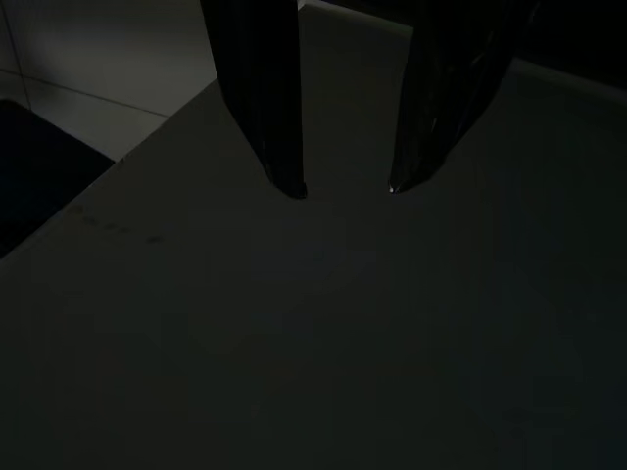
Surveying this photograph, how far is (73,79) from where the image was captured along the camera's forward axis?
2.575ft

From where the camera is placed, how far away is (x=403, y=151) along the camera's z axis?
94 mm

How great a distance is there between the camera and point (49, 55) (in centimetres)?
77.3

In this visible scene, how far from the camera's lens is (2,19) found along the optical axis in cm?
75.8
